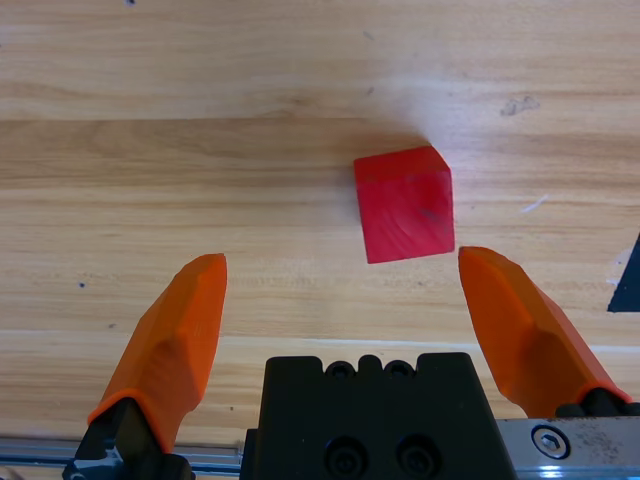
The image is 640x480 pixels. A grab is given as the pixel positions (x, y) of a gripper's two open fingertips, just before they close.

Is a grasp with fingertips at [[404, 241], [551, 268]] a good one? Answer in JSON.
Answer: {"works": false, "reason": "finger_hits_object"}

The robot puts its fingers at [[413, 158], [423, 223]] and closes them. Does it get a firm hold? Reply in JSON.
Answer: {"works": false, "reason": "too_narrow"}

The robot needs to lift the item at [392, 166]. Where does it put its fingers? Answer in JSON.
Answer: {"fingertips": [[336, 206], [461, 185]]}

